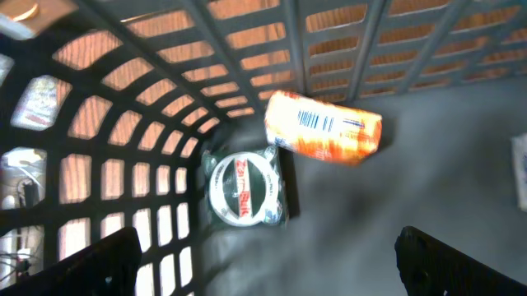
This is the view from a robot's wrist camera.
Increasing the gripper's distance from the barcode requires a lateral move to the left.
Horizontal direction the orange packet must be moved in the image to align with the gripper: left.
